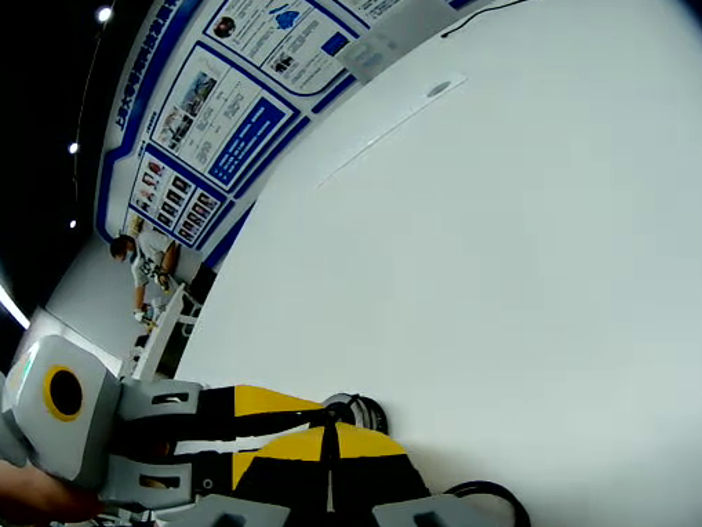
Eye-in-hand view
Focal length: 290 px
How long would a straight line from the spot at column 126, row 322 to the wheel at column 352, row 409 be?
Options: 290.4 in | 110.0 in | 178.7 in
178.7 in
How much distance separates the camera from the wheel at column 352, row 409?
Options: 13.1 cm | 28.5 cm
13.1 cm
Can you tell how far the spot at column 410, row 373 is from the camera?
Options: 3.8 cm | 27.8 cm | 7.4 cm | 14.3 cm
14.3 cm
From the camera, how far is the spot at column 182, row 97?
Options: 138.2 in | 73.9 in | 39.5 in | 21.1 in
73.9 in
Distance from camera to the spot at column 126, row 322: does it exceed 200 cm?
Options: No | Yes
Yes
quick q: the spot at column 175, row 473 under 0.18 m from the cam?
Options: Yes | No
Yes
